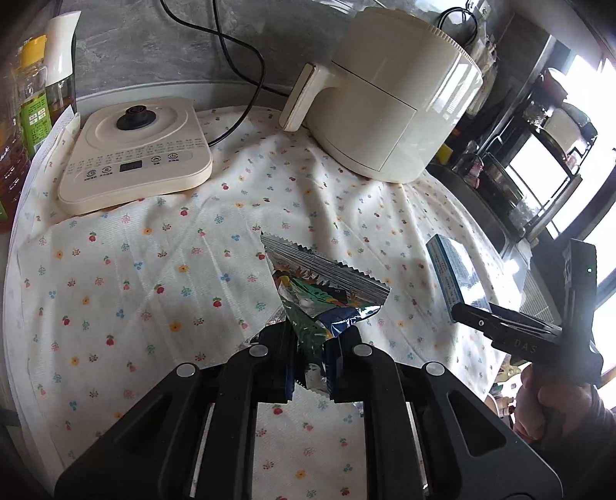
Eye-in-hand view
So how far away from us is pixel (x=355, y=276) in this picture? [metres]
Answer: Roughly 0.087 metres.
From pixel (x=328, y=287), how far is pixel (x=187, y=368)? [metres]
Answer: It's about 0.058 metres.
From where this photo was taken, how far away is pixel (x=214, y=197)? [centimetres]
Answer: Close to 20.7 centimetres.
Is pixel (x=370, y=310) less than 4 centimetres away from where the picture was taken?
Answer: No.
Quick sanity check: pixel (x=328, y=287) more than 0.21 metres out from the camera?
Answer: No.
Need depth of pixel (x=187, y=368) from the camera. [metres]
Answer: 0.062 metres from the camera.
